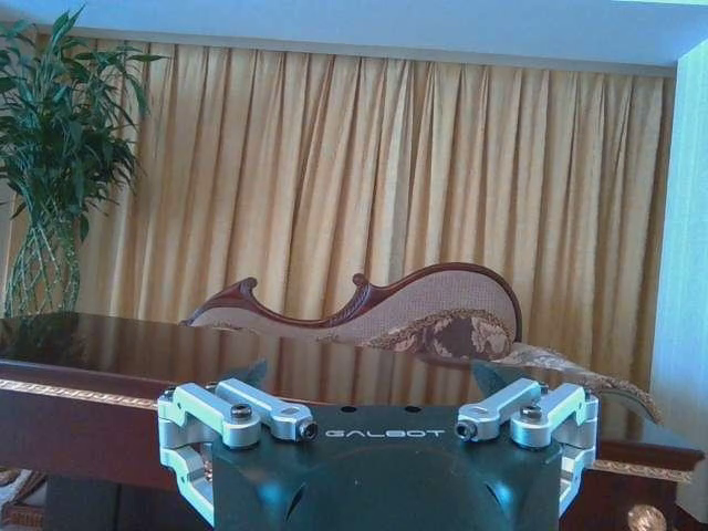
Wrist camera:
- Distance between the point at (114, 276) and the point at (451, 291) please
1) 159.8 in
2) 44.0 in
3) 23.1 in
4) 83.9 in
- 4) 83.9 in
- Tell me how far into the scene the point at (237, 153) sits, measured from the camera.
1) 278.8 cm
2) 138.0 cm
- 1) 278.8 cm
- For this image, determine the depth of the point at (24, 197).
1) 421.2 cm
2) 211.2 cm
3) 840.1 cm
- 2) 211.2 cm
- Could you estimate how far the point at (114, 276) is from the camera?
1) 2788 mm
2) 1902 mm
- 1) 2788 mm
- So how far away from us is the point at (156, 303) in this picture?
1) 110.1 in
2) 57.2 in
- 1) 110.1 in
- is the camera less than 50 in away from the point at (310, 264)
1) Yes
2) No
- 2) No
